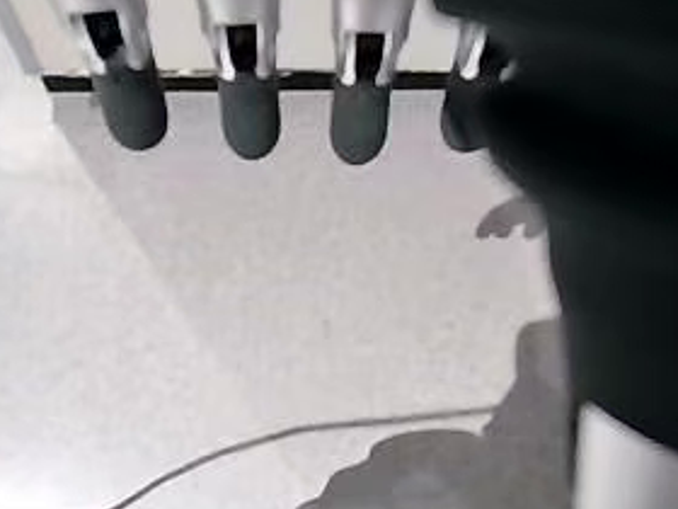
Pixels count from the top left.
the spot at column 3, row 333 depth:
24 inches
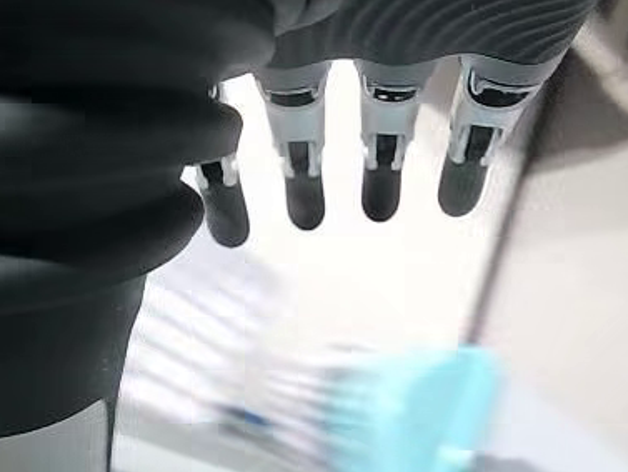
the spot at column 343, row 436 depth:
17 inches
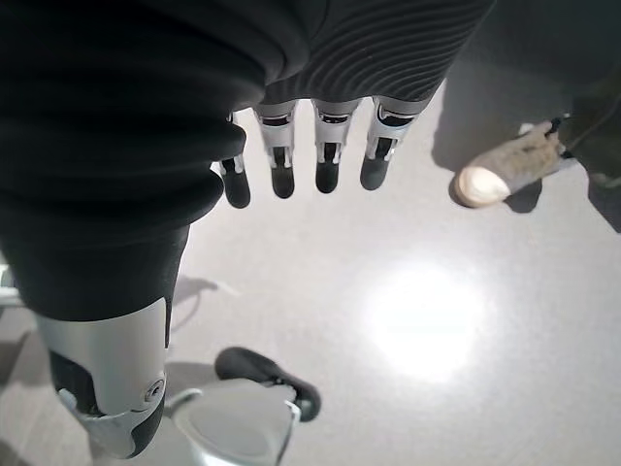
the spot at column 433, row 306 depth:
23 inches
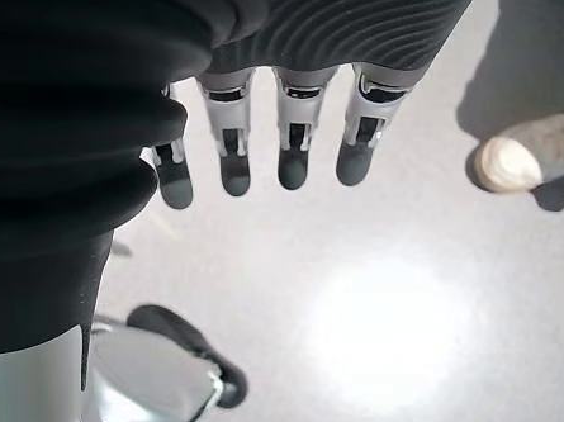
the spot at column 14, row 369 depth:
2 inches
